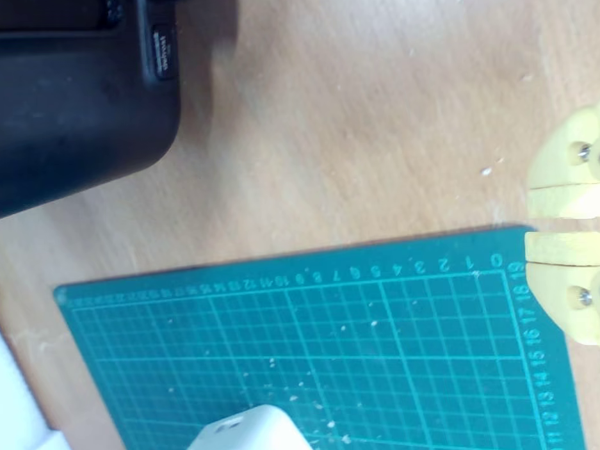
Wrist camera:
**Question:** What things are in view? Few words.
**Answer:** Gridded mat, black object, white objects, yellow gripper fingers, wooden surface.

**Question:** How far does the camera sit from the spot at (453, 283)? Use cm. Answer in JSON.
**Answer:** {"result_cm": 30.6}

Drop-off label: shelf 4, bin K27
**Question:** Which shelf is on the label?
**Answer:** The label says shelf 4.

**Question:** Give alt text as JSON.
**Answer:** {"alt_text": "A wrist camera view of a gridded green mat on a wooden surface, with a black object, white objects and pale yellow gripper fingers at the edges."}

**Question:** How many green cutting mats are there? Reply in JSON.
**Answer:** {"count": 1}

